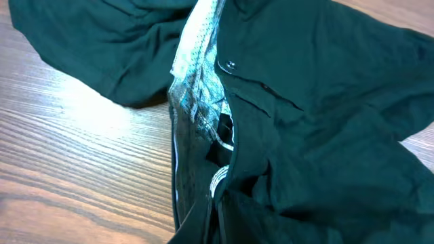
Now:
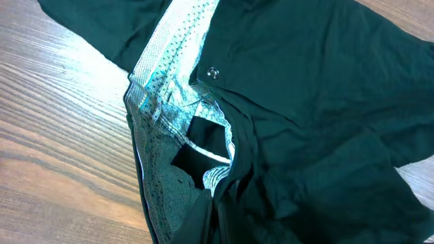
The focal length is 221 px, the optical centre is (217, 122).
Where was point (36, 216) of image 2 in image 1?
out of view
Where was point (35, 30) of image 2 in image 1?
[35, 78]
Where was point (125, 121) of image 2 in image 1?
[121, 152]
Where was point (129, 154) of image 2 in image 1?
[128, 182]
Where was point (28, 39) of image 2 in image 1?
[28, 86]
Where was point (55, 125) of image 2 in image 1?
[56, 162]
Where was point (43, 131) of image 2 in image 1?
[44, 169]
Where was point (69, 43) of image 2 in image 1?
[66, 86]
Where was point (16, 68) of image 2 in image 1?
[18, 113]
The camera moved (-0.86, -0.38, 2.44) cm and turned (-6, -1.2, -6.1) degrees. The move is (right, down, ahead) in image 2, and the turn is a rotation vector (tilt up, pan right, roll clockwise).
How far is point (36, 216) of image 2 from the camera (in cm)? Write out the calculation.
Match in image 1: out of view, so can't triangulate
Depth by eye ≈ 28.5 cm
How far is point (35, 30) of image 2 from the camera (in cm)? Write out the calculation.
Match in image 1: (35, 78)
Lens distortion: small
With the camera's turn undone = (35, 78) rotated by (6, 1.2, 6.1) degrees = (44, 35)
Shift in x = 44 − 35 = 9 px, too small to triangulate
Depth by eye ≈ 28.1 cm
